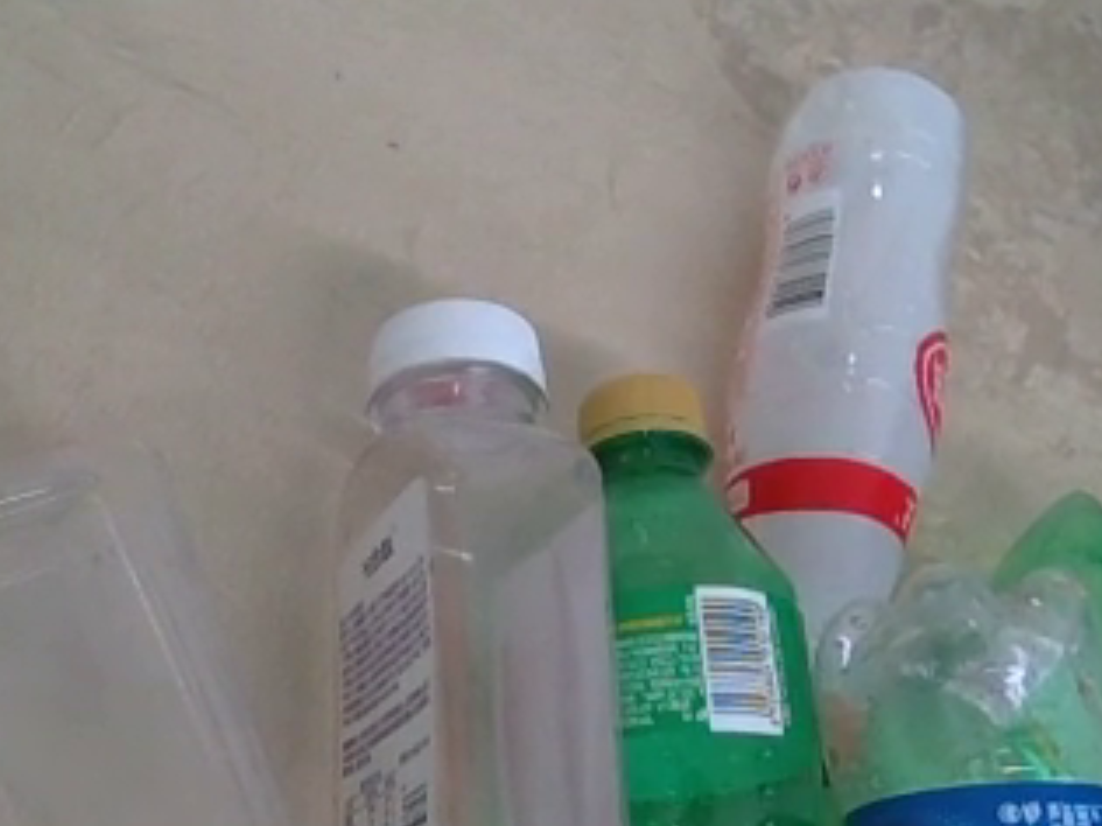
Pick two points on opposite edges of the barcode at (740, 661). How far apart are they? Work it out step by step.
True size: about 3.0 cm
Endpoints: (733, 589), (748, 732)
Size in the image = sqrt((748 - 733)^2 + (732 - 589)^2) = 144 px
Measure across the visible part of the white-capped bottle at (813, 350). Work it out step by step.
True size: about 5.3 cm
Endpoints: (741, 342), (946, 365)
Size in the image = sqrt((946 - 741)^2 + (365 - 342)^2) = 206 px
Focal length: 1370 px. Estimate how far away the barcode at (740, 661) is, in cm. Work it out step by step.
Distance = focal length * true size / size in the image = 1370 * 3.0 / 144 = 28.5 cm
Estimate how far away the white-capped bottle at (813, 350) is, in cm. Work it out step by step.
Distance = focal length * true size / size in the image = 1370 * 5.3 / 206 = 35.2 cm
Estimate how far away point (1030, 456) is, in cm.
43.8
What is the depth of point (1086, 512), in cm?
36.6
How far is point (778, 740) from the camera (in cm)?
27.6
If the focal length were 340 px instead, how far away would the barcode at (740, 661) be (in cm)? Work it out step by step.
Distance = focal length * true size / size in the image = 340 * 3.0 / 144 = 7.1 cm
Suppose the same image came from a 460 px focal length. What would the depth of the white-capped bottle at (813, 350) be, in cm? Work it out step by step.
Distance = focal length * true size / size in the image = 460 * 5.3 / 206 = 11.8 cm
